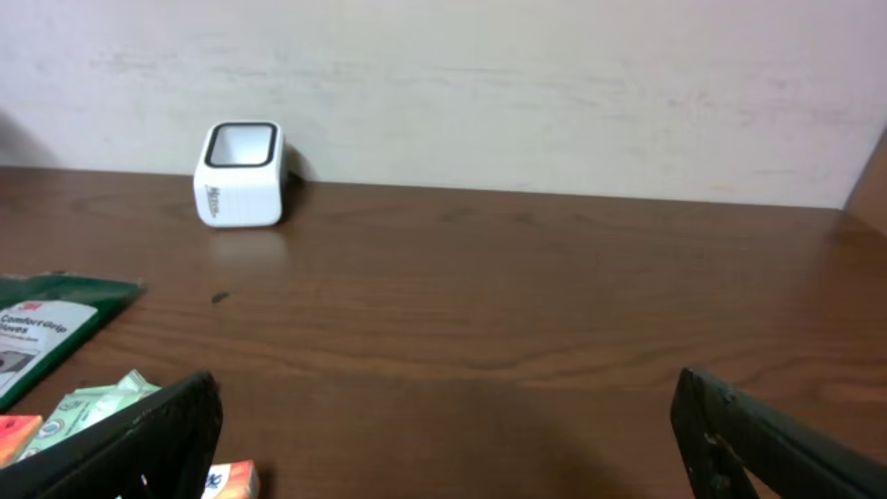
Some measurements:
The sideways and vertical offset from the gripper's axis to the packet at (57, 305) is 30.1 cm to the left and 11.5 cm down.
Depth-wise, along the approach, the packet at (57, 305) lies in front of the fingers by 22.5 cm.
